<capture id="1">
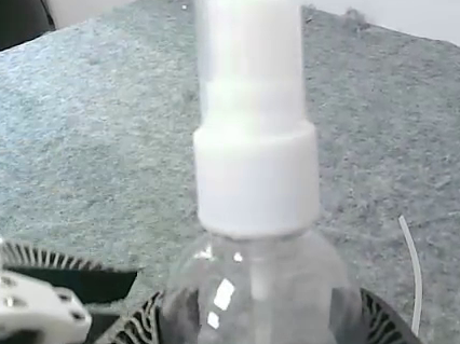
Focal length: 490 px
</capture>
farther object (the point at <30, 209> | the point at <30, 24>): the point at <30, 24>
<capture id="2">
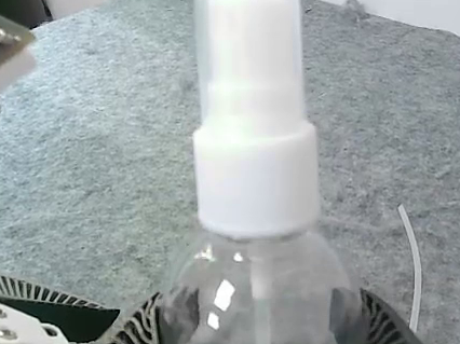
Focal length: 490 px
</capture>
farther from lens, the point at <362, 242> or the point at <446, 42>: the point at <446, 42>
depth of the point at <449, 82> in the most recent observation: 50.7 cm
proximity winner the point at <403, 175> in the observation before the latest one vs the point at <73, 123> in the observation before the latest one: the point at <403, 175> in the observation before the latest one
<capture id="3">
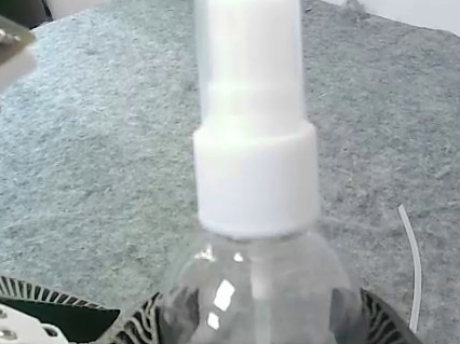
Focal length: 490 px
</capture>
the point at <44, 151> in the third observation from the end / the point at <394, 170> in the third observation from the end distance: 34.0 cm
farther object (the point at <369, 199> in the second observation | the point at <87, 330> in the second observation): the point at <369, 199> in the second observation
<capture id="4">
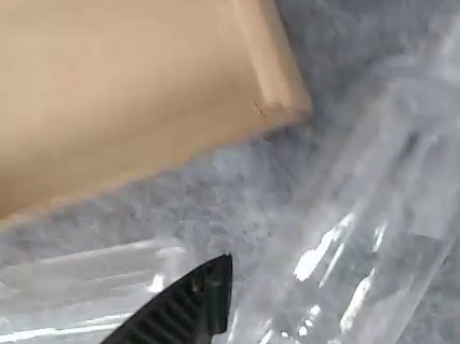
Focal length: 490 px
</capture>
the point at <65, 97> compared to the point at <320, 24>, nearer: the point at <320, 24>
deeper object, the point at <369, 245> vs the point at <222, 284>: the point at <369, 245>
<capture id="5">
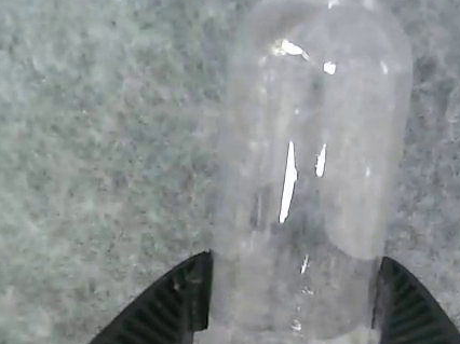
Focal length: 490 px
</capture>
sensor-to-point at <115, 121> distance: 12.6 cm
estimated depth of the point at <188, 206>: 13.2 cm
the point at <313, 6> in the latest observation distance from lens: 11.2 cm
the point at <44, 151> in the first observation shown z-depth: 50.8 cm
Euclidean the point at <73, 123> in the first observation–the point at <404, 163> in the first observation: 34.1 cm
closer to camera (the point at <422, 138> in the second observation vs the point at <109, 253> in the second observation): the point at <109, 253> in the second observation
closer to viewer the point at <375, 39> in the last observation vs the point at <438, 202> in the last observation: the point at <375, 39> in the last observation
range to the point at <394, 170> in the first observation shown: 42.9 cm
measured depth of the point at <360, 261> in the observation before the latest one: 14.6 cm
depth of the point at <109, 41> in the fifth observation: 12.2 cm
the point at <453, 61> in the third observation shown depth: 53.7 cm
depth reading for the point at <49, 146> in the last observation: 12.7 cm
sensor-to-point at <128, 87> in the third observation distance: 55.5 cm
